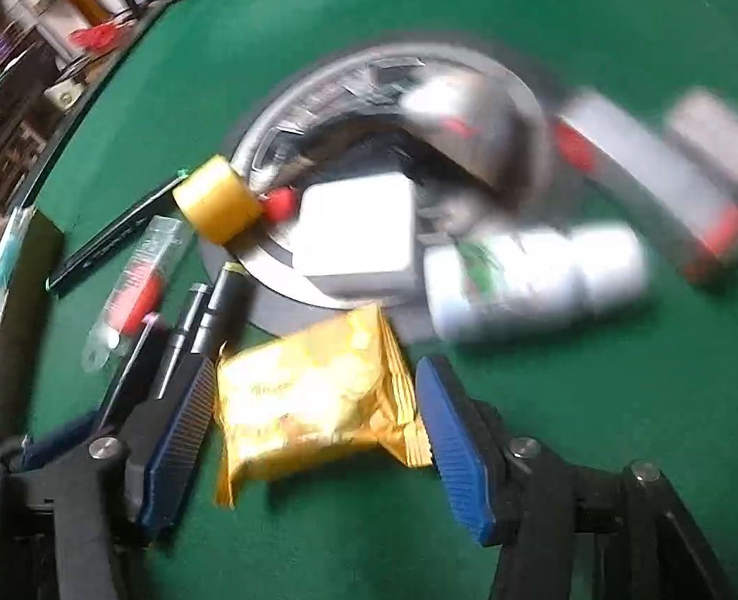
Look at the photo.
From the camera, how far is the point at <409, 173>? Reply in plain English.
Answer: The camera's distance to the point at <409, 173> comes out to 186mm.
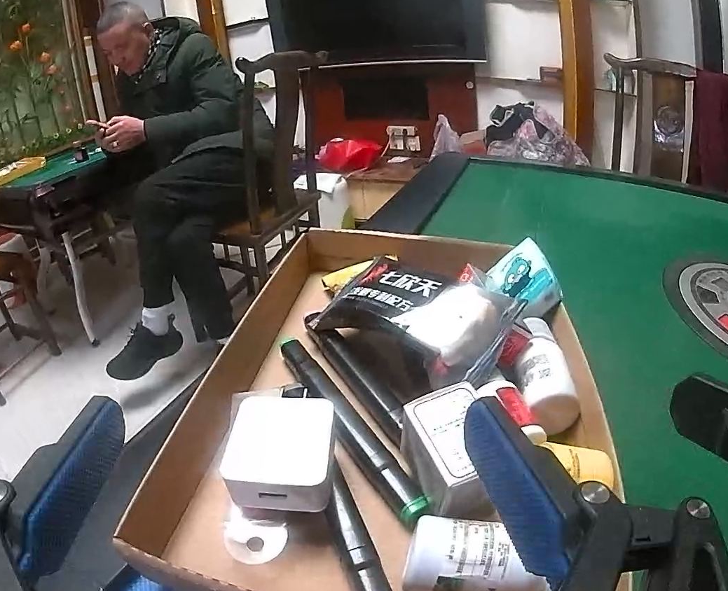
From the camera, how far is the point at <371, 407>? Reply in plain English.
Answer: The camera's distance to the point at <371, 407> comes out to 229mm.
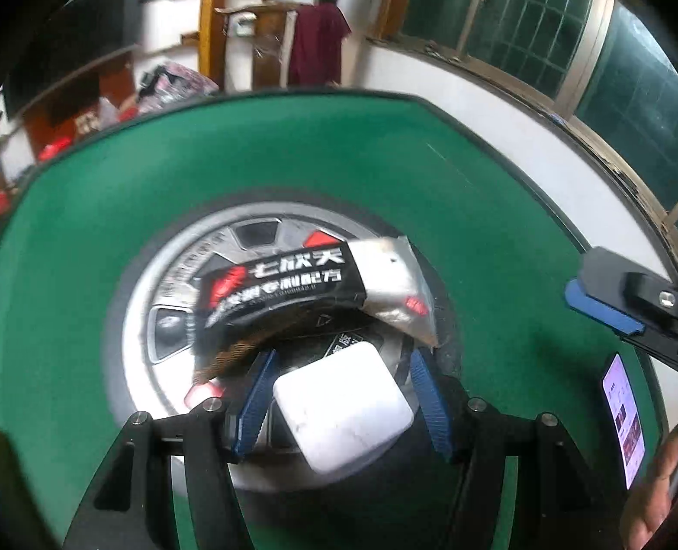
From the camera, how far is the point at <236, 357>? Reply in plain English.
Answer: The camera's distance to the point at <236, 357> comes out to 115mm.
